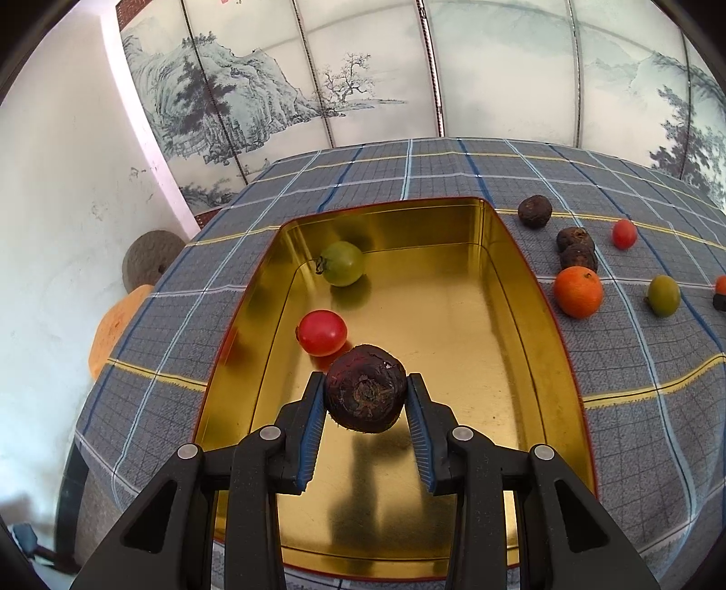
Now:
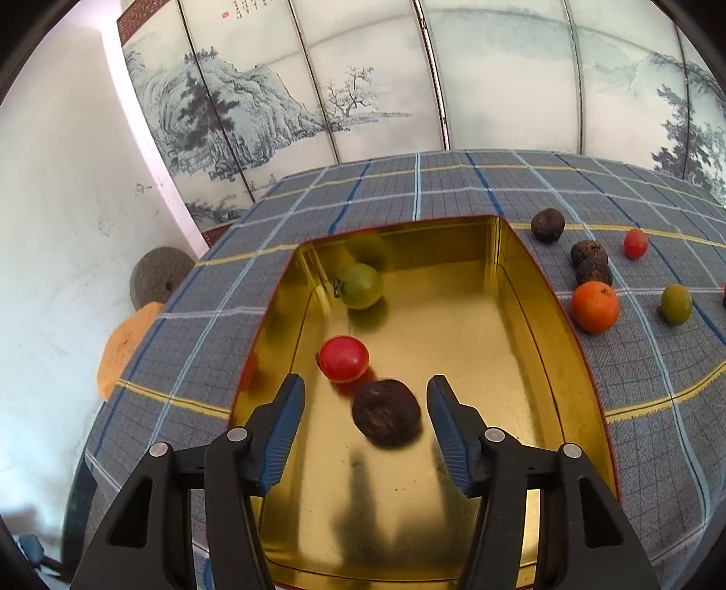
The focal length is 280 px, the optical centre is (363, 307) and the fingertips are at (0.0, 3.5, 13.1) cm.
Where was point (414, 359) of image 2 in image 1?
[394, 335]
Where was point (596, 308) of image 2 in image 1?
[578, 292]
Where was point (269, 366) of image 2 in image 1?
[250, 341]
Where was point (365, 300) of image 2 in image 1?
[347, 277]
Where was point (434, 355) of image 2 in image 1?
[413, 332]
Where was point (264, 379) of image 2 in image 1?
[245, 353]
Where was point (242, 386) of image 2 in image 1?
[220, 360]
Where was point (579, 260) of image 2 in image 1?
[564, 246]
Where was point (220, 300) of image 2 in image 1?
[208, 279]
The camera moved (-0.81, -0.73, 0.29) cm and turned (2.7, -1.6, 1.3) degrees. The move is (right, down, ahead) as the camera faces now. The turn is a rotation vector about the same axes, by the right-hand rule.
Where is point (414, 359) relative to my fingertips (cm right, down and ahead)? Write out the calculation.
In image 1: (394, 335)
Lens distortion: too large to triangulate
Depth ≈ 18.3 cm
Right of the camera = (x − centre x) × depth / focal length = (414 − 363) × 18.3 / 280 = 3.3 cm
Down from the camera = (y − centre y) × depth / focal length = (359 − 307) × 18.3 / 280 = 3.4 cm
Offset = (right, down, depth) − fingertips = (3.3, 3.4, 18.3) − (0.0, 3.5, 13.1) = (3.3, -0.1, 5.2) cm
Between the fingers? no
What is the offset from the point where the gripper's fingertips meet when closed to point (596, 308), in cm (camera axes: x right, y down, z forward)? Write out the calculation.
In image 1: (578, 292)
Lens distortion: too large to triangulate
Depth ≈ 14.0 cm
Right of the camera ≈ 15.6 cm
Down from the camera ≈ 0.0 cm
Offset = (right, down, depth) − fingertips = (15.6, 0.0, 14.0) − (0.0, 3.5, 13.1) = (15.6, -3.5, 0.9) cm
Between the fingers? no
